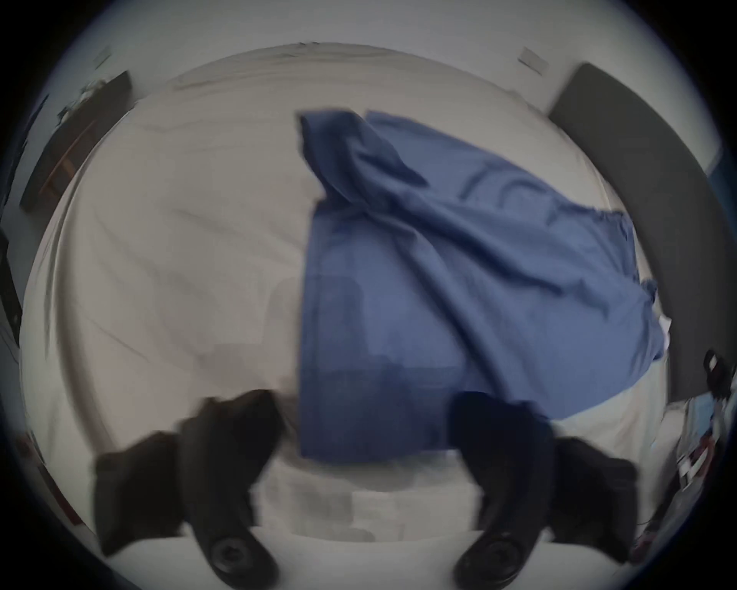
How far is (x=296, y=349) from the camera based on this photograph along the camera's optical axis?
0.112 metres

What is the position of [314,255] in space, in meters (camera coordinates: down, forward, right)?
(-0.025, 0.132, -0.034)

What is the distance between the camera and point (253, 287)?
0.120 meters

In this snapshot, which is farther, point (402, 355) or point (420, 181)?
point (420, 181)

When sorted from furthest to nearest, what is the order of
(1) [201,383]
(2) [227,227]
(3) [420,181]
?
(3) [420,181], (2) [227,227], (1) [201,383]

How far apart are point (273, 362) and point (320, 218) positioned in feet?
0.320

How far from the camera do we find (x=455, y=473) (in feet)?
0.307

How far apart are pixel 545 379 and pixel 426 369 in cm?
12.1

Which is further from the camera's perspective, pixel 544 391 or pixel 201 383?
pixel 544 391

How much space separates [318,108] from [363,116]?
0.198ft

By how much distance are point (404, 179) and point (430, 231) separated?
5.4 centimetres

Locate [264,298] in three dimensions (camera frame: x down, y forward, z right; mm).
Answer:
(2, 119, -61)

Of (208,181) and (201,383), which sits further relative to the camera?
(208,181)

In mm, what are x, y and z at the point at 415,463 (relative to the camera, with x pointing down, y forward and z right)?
(108, 112, 30)

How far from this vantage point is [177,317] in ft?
0.346

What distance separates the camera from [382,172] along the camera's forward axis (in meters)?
0.163

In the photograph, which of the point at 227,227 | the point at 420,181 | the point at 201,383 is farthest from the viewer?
the point at 420,181

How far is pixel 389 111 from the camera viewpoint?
8.39 inches

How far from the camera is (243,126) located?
178mm

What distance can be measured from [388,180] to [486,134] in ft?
0.753

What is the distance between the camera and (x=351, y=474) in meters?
0.089

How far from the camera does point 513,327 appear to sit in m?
0.155

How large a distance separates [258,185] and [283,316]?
113 millimetres
